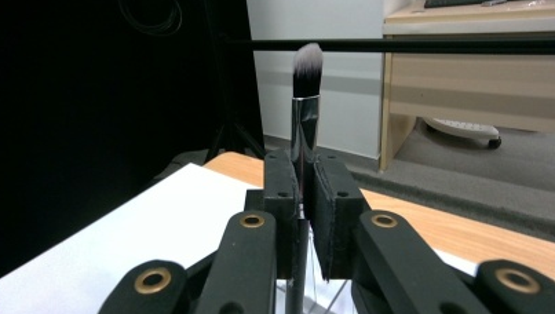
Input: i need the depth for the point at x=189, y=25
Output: 1410 mm
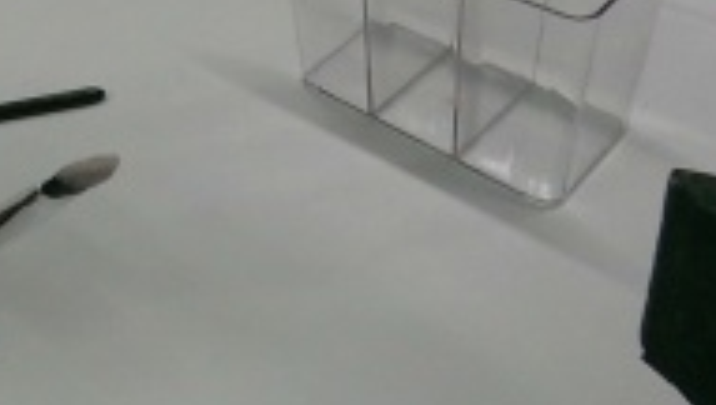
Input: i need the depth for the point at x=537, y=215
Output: 309 mm
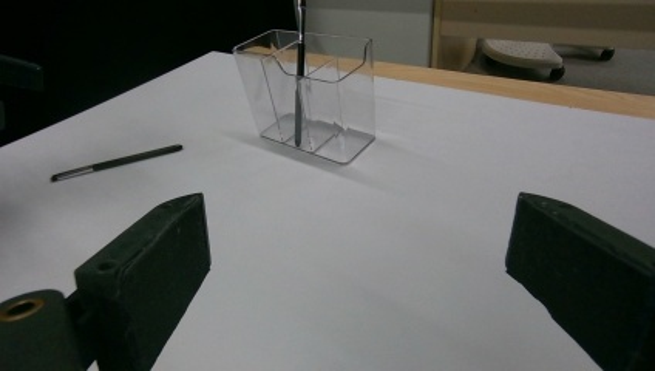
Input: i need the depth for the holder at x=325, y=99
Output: 288 mm
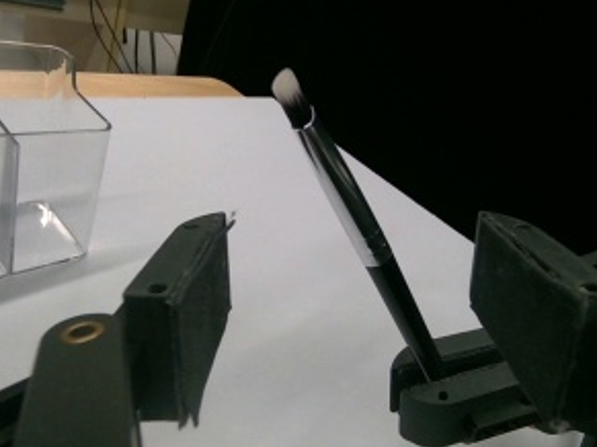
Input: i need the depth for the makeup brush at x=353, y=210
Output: 96 mm
